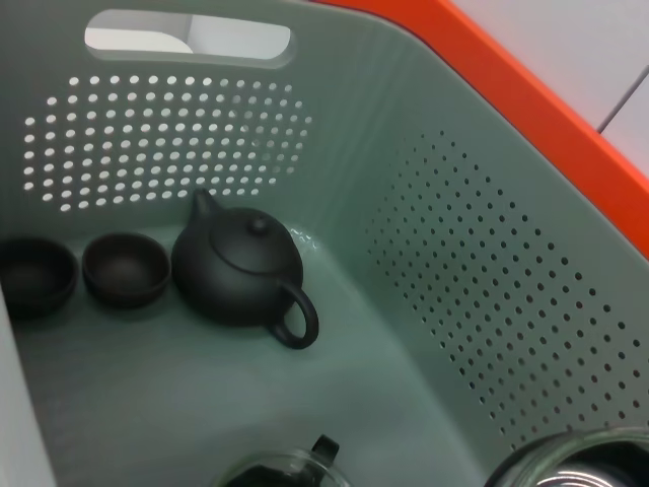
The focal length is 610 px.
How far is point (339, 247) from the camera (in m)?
0.45
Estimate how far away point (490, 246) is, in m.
0.34
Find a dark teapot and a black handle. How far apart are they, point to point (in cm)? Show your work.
Dark teapot: at (235, 258), depth ≈ 35.1 cm
Black handle: at (280, 330), depth ≈ 37.5 cm
Offset in the image plane ≈ 5.0 cm
Depth offset = 37.5 - 35.1 = 2.4 cm
Distance = √(offset in the image plane² + depth offset²) = √(5.0² + 2.4²) = 5.5 cm
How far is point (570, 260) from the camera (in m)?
0.30
